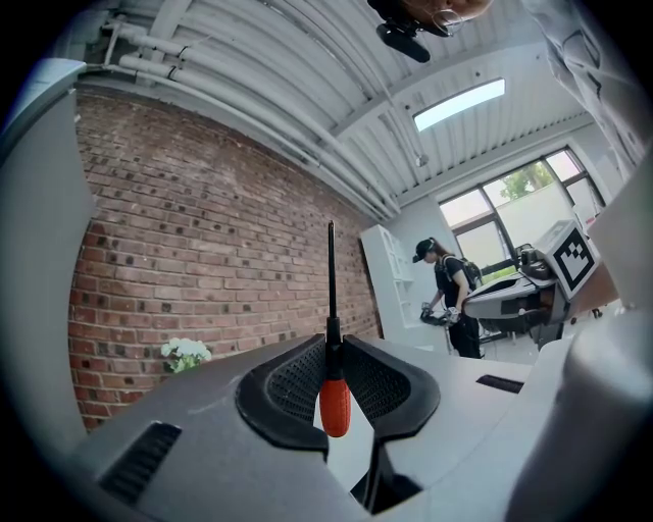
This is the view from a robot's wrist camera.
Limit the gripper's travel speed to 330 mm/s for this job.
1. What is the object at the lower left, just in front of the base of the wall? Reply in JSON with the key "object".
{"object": "white flowers with green leaves"}
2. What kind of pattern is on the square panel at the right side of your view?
Black and white blocky marker
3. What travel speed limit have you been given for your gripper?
My gripper's travel speed is limited to 330 mm/s.
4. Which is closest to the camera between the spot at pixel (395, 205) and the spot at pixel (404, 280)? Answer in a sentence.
Between the spot at pixel (395, 205) and the spot at pixel (404, 280), the one more in the foreground is the spot at pixel (404, 280).
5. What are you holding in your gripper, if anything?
A screwdriver
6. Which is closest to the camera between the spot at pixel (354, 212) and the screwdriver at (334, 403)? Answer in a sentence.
Between the spot at pixel (354, 212) and the screwdriver at (334, 403), the one more in the foreground is the screwdriver at (334, 403).
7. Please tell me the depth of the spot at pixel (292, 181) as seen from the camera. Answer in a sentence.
The camera sees the spot at pixel (292, 181) at a depth of 1.29 m.
